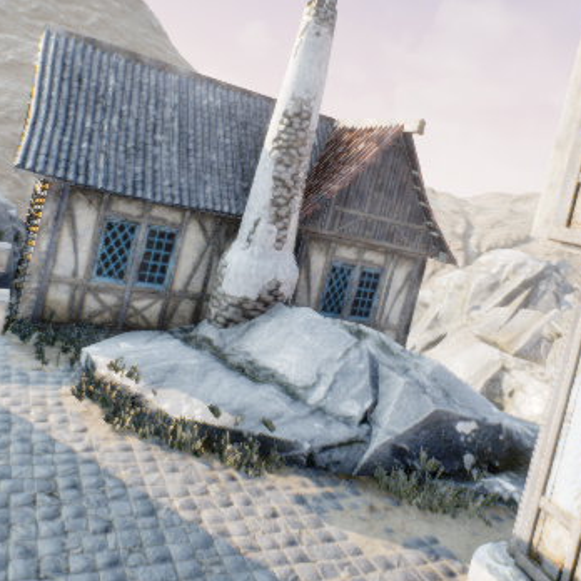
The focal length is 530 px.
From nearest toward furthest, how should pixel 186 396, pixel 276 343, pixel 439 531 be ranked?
pixel 439 531 < pixel 186 396 < pixel 276 343

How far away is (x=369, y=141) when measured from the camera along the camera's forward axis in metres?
12.4

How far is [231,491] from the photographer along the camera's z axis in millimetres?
7298

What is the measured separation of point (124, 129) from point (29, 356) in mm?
4771

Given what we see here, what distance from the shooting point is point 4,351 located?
31.1 ft

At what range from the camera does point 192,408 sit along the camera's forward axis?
28.3 ft

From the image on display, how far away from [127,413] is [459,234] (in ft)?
185

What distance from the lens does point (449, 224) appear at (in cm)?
6183

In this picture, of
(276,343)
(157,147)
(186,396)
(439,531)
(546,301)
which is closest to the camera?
(439,531)

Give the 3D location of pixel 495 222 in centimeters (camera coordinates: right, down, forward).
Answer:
(2497, -877, 6518)

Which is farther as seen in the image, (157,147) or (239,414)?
(157,147)

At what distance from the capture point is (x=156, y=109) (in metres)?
11.5

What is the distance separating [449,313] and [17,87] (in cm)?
4760

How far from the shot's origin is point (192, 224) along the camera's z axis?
37.8 feet

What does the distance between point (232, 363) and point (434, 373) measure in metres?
3.64

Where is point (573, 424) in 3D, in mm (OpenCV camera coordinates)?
(2538, 1143, 5117)

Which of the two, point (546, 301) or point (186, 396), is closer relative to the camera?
point (186, 396)

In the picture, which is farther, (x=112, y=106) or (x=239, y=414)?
(x=112, y=106)

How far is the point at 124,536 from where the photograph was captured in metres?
6.04

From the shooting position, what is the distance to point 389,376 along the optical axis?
9.42 metres

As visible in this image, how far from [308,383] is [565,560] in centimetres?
493

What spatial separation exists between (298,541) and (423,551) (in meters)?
1.62

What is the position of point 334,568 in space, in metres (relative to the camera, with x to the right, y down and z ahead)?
(0.47, 2.92, 6.45)
